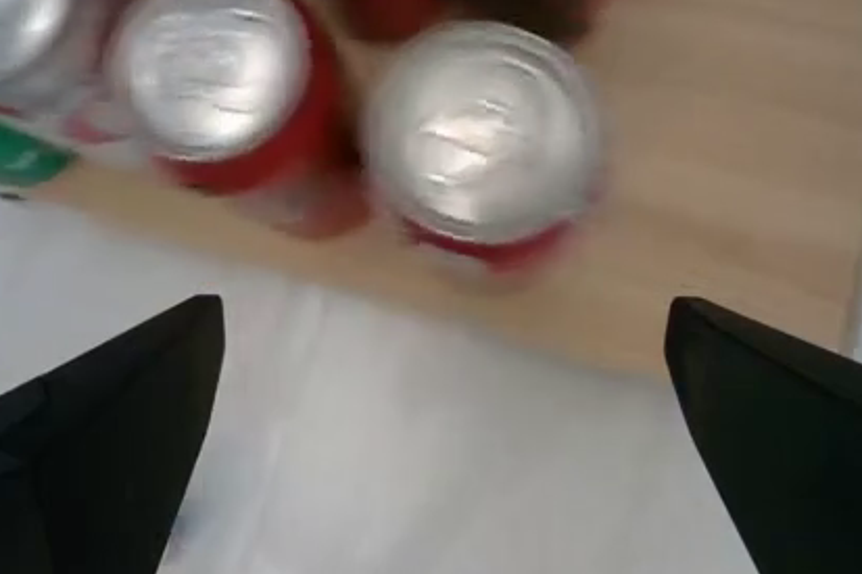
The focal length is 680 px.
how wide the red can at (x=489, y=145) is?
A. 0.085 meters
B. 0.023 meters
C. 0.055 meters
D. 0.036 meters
C. 0.055 meters
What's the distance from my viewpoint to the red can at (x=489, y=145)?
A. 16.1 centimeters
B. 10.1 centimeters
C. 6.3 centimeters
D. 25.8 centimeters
A. 16.1 centimeters
